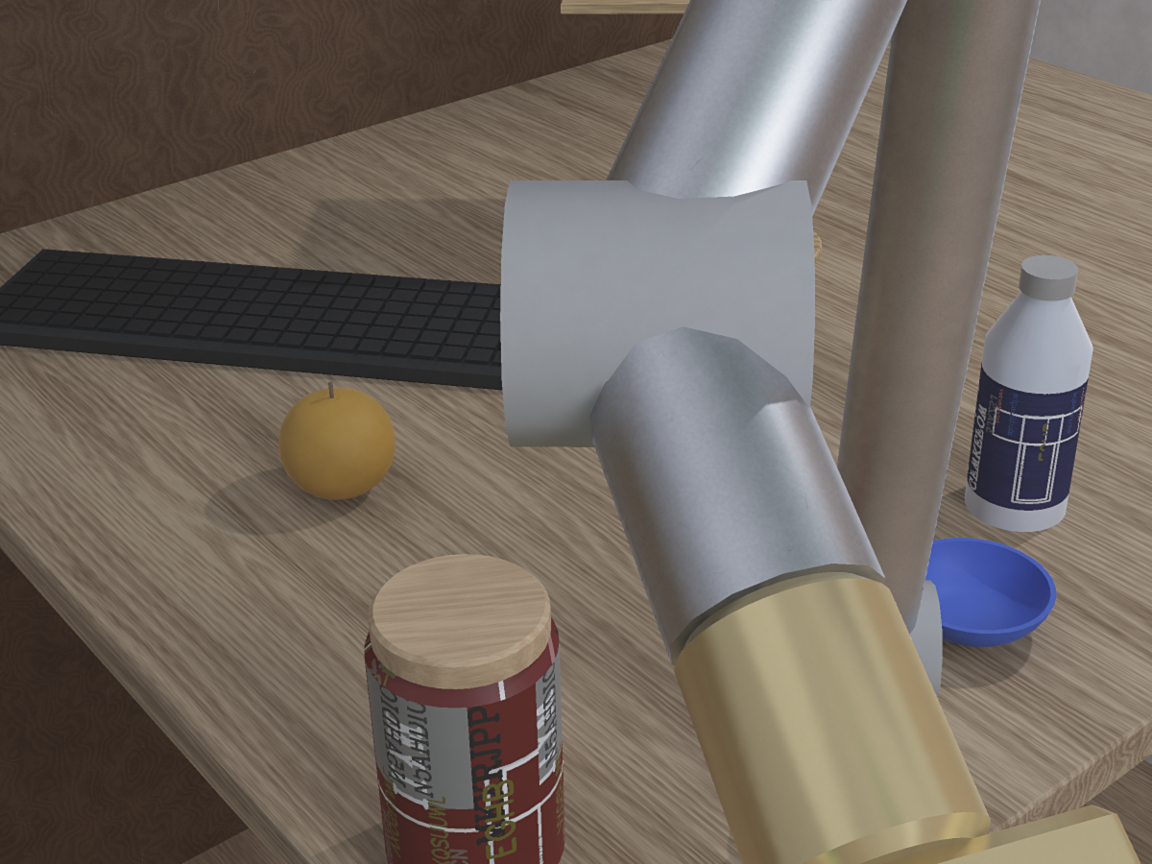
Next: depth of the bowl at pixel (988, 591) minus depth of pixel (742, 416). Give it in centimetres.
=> 60.4 cm.
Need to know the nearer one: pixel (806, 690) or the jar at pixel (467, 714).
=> Pixel (806, 690).
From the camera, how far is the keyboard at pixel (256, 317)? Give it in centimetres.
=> 116.3 cm.
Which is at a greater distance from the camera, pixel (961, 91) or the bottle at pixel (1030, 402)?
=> The bottle at pixel (1030, 402).
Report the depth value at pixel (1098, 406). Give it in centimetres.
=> 107.3 cm.
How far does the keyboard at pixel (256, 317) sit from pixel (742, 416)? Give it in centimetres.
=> 90.8 cm.
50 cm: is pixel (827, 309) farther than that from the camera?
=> Yep.
